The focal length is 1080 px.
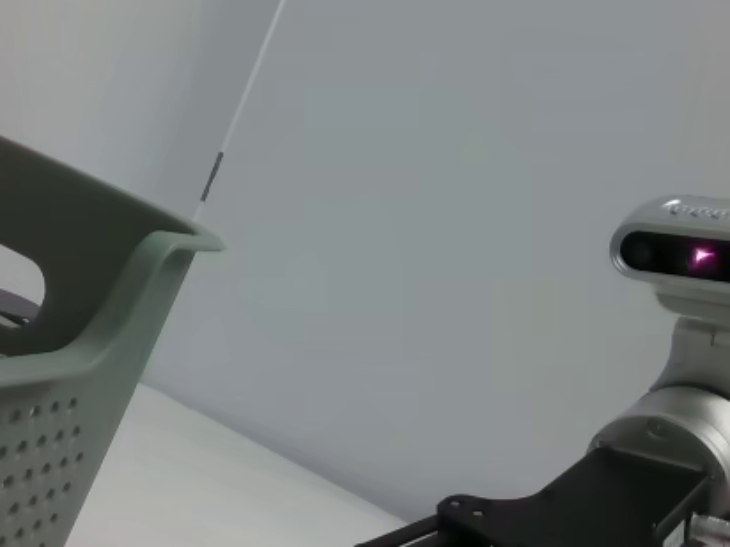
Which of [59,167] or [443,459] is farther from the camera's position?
[443,459]

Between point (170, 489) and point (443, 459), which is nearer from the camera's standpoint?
point (170, 489)

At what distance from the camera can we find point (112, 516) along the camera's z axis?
605 millimetres

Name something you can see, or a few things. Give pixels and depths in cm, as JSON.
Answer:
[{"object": "plain pale grey wall", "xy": [500, 144], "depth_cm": 84.8}]

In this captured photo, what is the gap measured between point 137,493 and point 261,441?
23.4cm

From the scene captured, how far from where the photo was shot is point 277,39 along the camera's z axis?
878mm

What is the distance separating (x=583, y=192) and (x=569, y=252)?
4.7cm

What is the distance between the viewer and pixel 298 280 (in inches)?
34.43

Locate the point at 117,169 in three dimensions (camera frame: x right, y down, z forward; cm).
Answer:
(-17.7, -7.5, 76.5)

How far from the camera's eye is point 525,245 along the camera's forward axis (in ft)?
2.774

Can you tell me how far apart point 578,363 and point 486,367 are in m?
0.069

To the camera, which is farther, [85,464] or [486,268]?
[486,268]

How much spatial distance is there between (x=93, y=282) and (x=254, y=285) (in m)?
0.508

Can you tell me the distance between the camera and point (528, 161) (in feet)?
2.770

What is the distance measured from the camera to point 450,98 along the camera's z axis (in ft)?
2.800

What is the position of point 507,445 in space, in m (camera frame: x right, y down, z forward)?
(0.110, 0.133, 0.849)

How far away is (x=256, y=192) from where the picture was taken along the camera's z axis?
88.0cm

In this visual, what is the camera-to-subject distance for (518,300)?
0.847 meters
